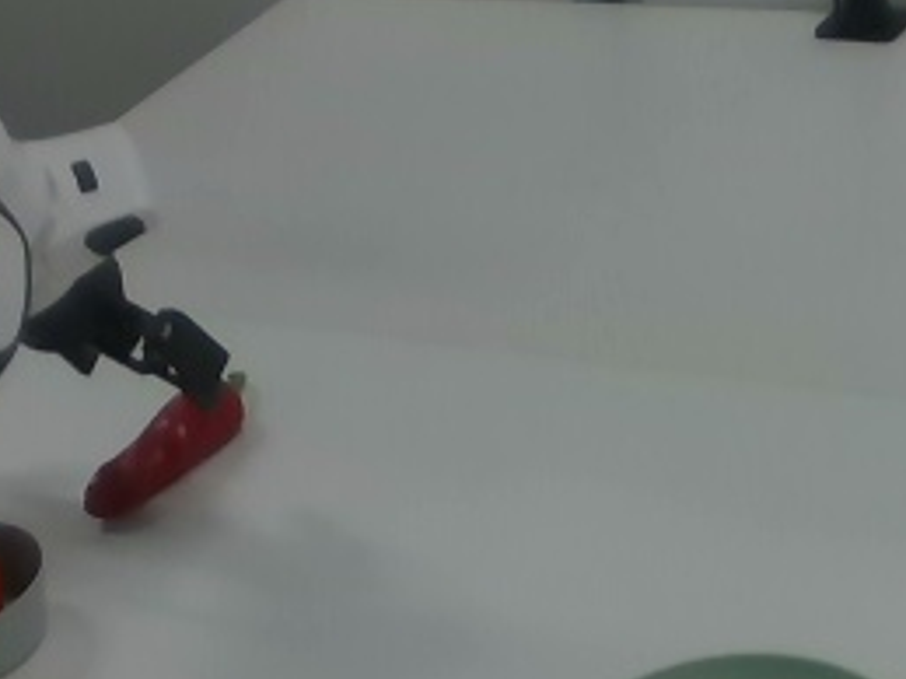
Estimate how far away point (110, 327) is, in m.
1.226
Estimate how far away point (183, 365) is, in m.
1.242
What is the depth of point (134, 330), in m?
1.237
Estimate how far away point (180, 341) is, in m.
1.235
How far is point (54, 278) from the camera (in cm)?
115.8
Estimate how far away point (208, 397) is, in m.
1.309
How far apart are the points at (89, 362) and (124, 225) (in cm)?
21.6
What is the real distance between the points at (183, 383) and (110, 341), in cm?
5.2
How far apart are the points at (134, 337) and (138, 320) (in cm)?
1.1
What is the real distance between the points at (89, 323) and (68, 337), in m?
0.014
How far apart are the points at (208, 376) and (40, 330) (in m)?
0.110
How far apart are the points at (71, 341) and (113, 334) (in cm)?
3.0
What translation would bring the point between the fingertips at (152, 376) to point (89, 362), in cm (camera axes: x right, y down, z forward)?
-4.2, -0.9, 1.0
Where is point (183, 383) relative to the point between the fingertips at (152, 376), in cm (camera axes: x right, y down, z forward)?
3.1, 0.7, -6.4
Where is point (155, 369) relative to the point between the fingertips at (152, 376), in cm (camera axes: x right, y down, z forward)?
1.6, -0.1, -7.4
